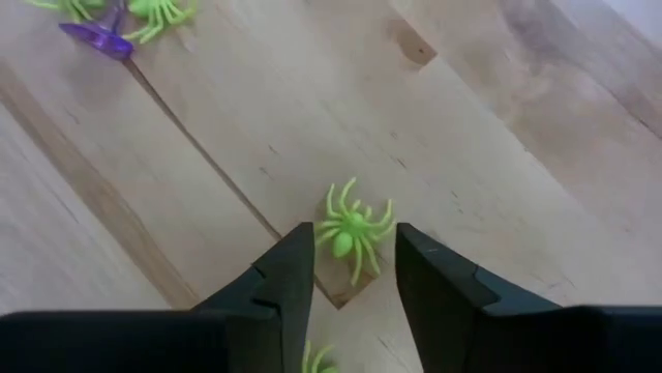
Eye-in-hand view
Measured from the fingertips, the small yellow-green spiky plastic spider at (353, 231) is 0.8 cm away.
